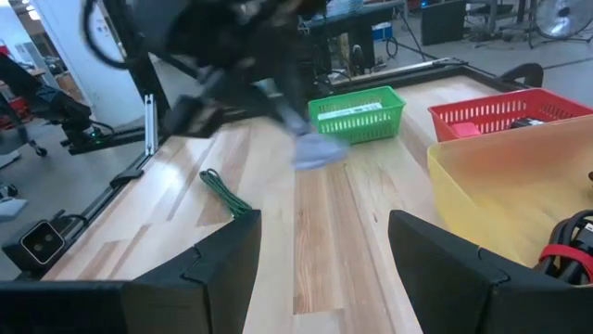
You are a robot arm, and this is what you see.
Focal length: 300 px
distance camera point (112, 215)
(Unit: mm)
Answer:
470 mm.
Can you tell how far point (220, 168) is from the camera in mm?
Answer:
534 mm.
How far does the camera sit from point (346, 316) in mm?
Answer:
244 mm.
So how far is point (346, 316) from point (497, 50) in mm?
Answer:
4385 mm.
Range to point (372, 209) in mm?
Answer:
353 mm.
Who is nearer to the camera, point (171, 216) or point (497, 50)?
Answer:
Point (171, 216).
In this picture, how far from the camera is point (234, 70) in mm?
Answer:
237 mm.
